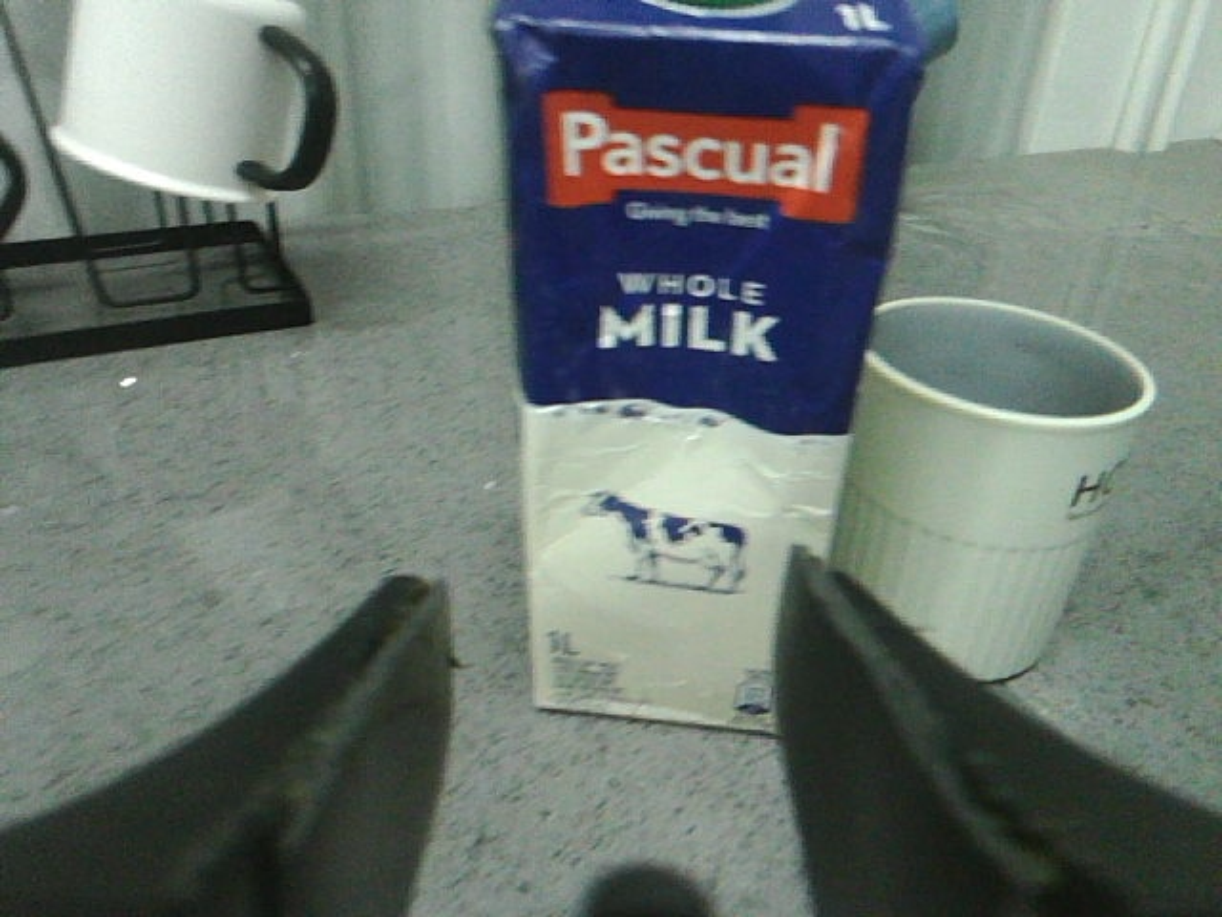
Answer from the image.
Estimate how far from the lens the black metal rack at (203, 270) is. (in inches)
about 20.0 inches
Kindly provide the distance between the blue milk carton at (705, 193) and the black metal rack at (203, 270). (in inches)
about 16.3 inches
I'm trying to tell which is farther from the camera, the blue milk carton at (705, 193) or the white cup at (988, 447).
the white cup
